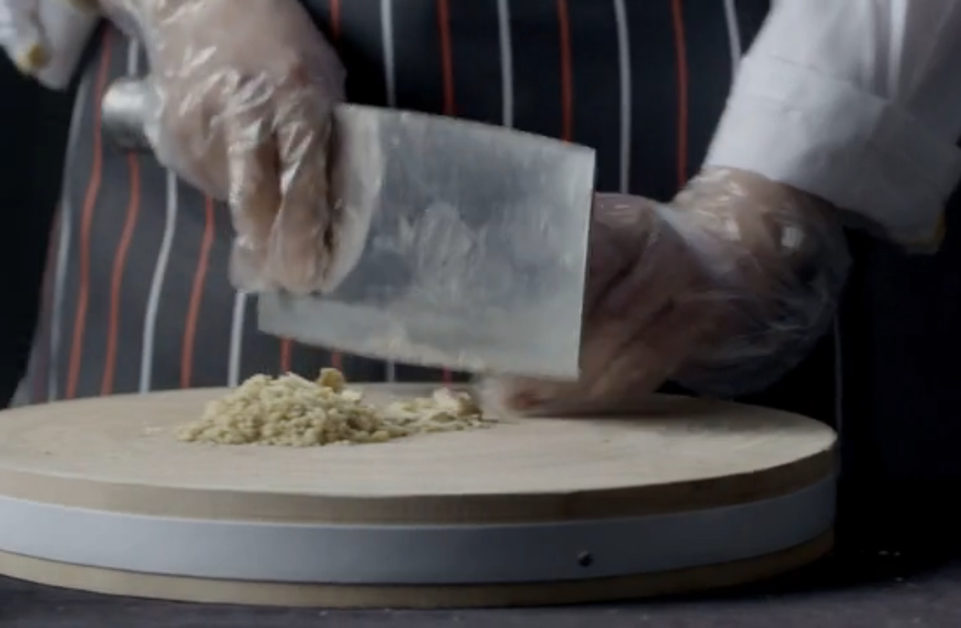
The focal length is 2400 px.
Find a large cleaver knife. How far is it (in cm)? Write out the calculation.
Pixel: (442, 241)
Edge pixels: (107, 126), (581, 290)
Size in pixels = √((581 − 107)² + (290 − 126)²) = 502 px
Actual size ≈ 28.8 cm
Depth = focal length × actual size / size in pixels = 2400 × 28.8 / 502 = 137.7 cm
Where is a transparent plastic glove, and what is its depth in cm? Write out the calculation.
Pixel: (695, 295)
Edge pixels: (489, 403), (834, 218)
Size in pixels = √((834 − 489)² + (403 − 218)²) = 391 px
Actual size ≈ 23.1 cm
Depth = focal length × actual size / size in pixels = 2400 × 23.1 / 391 = 141.8 cm
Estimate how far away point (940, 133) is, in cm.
149.5
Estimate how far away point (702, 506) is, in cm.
119.6
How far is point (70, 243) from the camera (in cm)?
168.2
